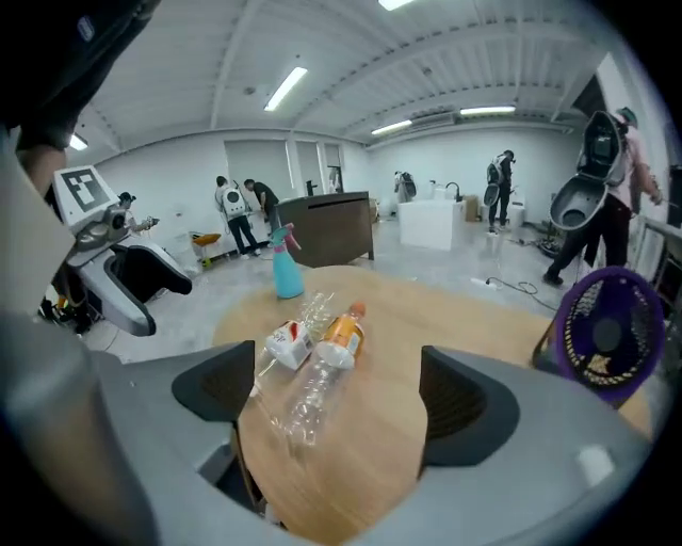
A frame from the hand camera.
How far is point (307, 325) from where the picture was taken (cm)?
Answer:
Somewhere near 33cm.
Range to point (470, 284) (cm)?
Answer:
Its depth is about 106cm.
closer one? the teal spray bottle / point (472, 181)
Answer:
The teal spray bottle is nearer.
